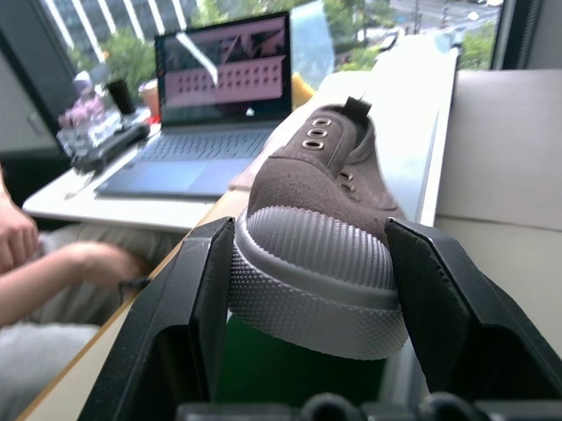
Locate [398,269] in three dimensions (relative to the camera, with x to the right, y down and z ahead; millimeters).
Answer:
(31, 15, 91)

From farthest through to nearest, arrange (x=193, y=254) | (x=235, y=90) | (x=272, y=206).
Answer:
(x=235, y=90) > (x=272, y=206) > (x=193, y=254)

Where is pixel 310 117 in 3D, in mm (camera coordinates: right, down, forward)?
(14, -46, 173)

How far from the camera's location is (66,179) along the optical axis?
62.3cm

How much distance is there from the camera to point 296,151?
5.18 inches

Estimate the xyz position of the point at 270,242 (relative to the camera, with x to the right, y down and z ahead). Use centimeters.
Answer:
(-0.3, 0.8, 8.9)

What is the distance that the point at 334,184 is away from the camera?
0.122 m

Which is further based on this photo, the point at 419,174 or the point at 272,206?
the point at 419,174

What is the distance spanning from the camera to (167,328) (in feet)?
0.199

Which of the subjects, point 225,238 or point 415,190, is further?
point 415,190

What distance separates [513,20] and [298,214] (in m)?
1.015

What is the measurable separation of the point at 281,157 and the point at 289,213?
0.125ft

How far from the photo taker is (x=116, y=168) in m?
0.602

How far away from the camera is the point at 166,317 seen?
6.2 cm

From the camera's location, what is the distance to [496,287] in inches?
2.63

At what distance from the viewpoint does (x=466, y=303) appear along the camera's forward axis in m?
0.063

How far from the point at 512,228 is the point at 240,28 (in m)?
0.500

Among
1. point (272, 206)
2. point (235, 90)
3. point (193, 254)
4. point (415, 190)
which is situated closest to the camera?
point (193, 254)

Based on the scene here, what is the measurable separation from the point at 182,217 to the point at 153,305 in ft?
1.300

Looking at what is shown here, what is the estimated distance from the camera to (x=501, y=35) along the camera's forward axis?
854 millimetres

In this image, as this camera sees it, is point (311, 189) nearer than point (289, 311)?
No

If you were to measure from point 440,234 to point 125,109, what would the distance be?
85.2cm

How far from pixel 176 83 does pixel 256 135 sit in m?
0.199
